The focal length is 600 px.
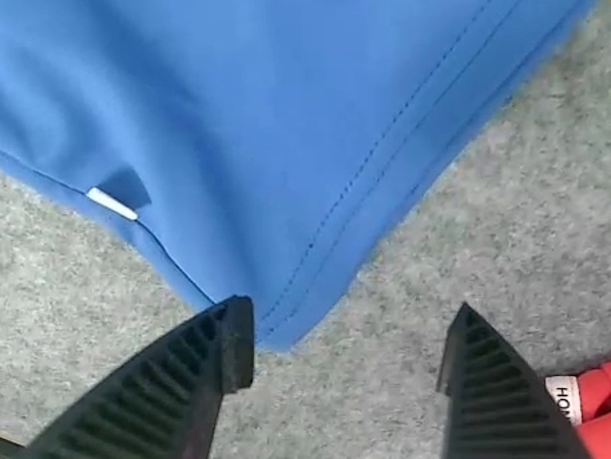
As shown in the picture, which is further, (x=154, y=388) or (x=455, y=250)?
(x=455, y=250)

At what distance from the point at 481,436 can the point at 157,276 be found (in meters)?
0.145

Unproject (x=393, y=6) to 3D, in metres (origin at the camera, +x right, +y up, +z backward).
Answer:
(0.023, 0.058, -0.157)

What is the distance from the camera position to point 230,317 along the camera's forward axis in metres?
0.126

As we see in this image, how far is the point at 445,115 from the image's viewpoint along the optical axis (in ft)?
0.541

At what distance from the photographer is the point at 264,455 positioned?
0.249m

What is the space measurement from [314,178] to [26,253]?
0.352ft

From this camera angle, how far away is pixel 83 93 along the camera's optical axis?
0.172 meters

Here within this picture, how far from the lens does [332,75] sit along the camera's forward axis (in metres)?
0.167

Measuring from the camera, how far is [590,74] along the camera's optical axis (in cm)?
17.0

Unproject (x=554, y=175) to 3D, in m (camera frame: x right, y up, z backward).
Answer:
(0.076, 0.016, -0.185)

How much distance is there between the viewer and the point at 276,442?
0.246 metres

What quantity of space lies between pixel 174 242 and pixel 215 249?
0.52 inches

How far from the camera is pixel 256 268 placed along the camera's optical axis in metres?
0.193

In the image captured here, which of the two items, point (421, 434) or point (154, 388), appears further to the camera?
point (421, 434)

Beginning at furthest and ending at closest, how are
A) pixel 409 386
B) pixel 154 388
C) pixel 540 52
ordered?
pixel 409 386, pixel 540 52, pixel 154 388

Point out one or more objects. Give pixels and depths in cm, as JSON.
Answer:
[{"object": "blue shirt", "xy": [257, 72], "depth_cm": 17.0}]

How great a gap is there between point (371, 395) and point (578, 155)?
11.5 cm
